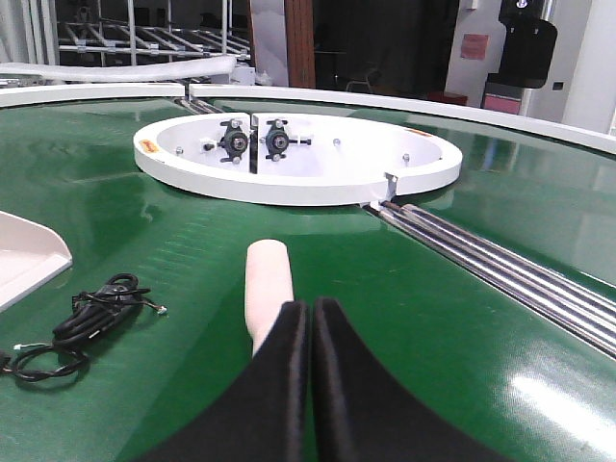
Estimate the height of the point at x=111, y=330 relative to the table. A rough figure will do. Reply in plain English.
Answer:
Measured up from the table, the point at x=111, y=330 is at 0 inches.
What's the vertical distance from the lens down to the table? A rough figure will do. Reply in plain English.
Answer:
The camera is 10 inches above the table.
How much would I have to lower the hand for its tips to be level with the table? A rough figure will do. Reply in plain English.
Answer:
The tool tip's height over the table is 7 inches.
